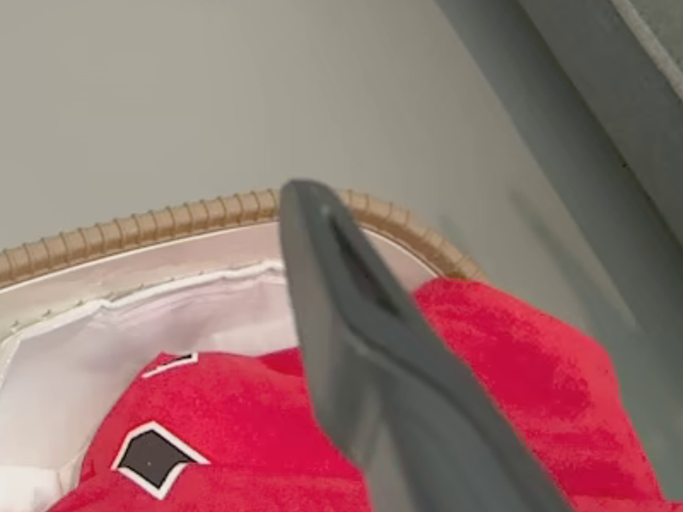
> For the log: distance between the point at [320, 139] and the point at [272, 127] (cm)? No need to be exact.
around 3 centimeters
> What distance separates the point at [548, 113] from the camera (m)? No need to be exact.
around 0.63 meters
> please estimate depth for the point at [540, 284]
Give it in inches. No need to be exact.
around 22 inches
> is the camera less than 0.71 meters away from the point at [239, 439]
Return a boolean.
true
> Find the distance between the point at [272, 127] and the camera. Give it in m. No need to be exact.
around 0.54 meters
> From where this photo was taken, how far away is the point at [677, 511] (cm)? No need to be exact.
around 32 centimeters
